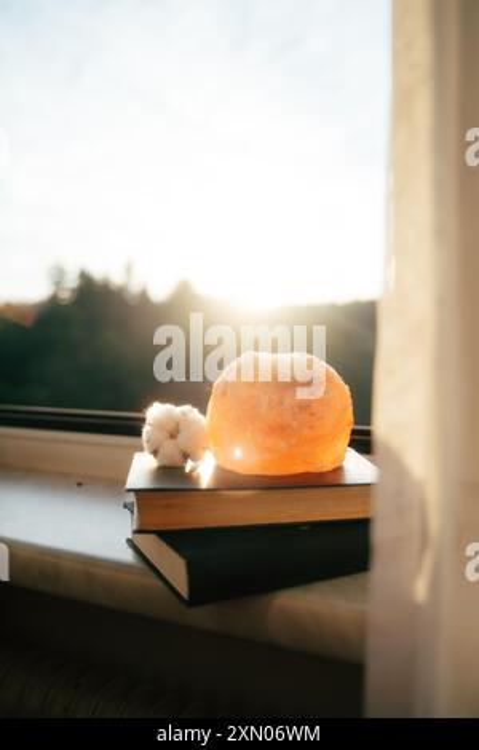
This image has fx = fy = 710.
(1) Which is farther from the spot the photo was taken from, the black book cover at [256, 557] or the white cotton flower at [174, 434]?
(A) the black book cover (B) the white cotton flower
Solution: B
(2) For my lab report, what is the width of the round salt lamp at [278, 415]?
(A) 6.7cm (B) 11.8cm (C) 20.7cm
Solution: B
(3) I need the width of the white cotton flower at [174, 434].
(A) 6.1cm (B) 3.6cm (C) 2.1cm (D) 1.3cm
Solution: A
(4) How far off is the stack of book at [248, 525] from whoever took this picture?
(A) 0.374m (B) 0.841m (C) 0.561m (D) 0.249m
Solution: C
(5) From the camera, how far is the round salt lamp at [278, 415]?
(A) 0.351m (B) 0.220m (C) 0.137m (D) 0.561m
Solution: D
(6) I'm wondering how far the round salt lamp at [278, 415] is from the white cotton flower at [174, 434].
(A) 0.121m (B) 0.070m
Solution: A
